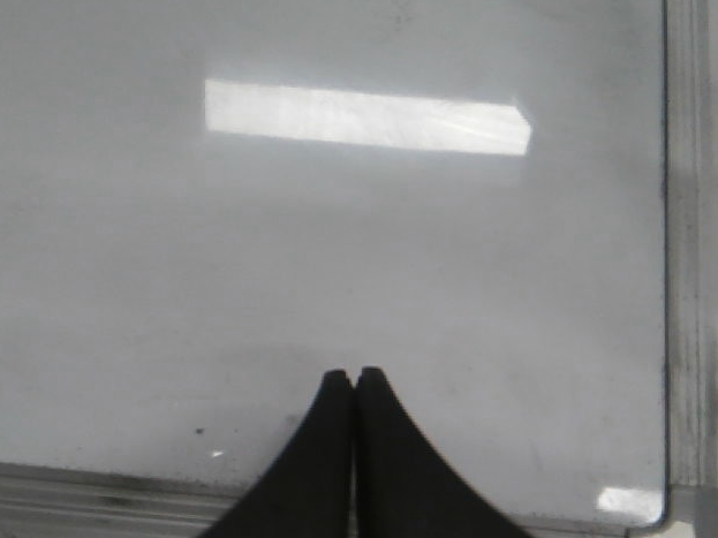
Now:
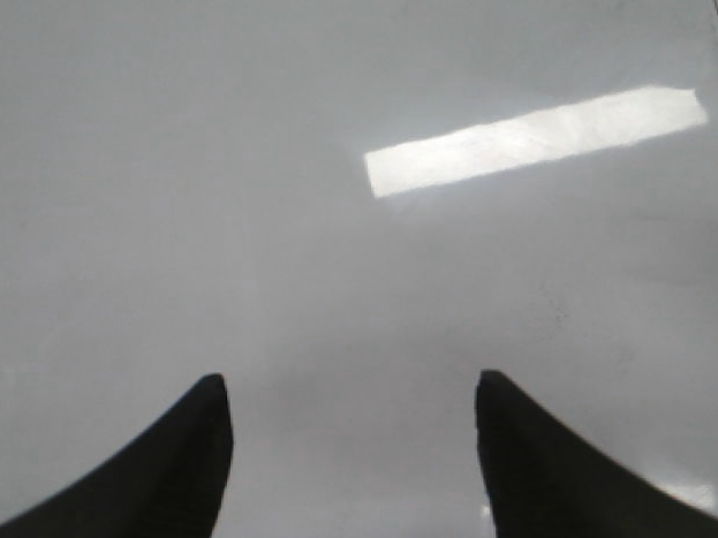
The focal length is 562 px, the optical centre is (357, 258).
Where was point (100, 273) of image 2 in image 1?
out of view
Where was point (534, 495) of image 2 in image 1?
on the gripper
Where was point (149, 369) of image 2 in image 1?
out of view
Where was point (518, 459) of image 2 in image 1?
on the gripper
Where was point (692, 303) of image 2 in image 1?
[545, 63]
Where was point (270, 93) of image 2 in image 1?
out of view
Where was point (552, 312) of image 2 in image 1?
[389, 33]
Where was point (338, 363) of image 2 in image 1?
[74, 17]
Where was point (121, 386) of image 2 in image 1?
out of view
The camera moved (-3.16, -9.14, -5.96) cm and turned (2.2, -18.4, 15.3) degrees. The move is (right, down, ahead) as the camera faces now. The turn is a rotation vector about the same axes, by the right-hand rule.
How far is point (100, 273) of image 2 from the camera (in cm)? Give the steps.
Match in image 1: out of view, so can't triangulate
Depth ≈ 28.6 cm
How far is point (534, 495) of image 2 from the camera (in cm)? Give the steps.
Match in image 1: it moves with the camera, so can't triangulate
Depth ≈ 8.7 cm
